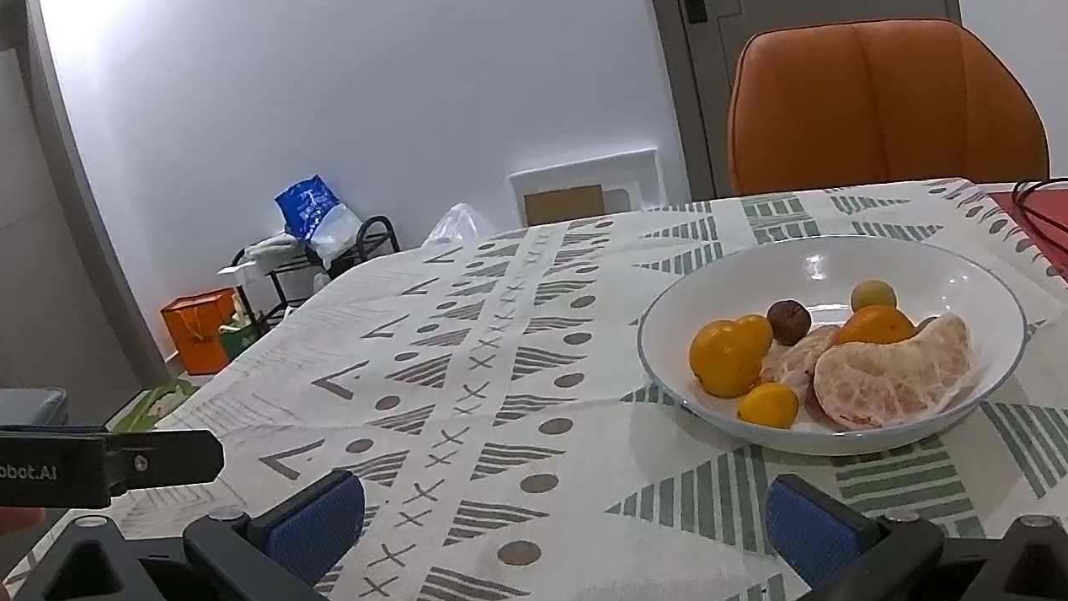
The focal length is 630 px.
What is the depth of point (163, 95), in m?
2.019
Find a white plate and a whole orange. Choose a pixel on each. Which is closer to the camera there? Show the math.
White plate: pixel (817, 274), depth ≈ 37.7 cm
Whole orange: pixel (723, 357), depth ≈ 30.3 cm
Comparison: 30.3 < 37.7
Answer: whole orange
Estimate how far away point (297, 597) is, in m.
0.065
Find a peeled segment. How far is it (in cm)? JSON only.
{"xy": [910, 380], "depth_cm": 25.1}
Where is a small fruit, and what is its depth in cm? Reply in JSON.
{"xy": [770, 407], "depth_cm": 27.1}
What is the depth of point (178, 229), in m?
2.306
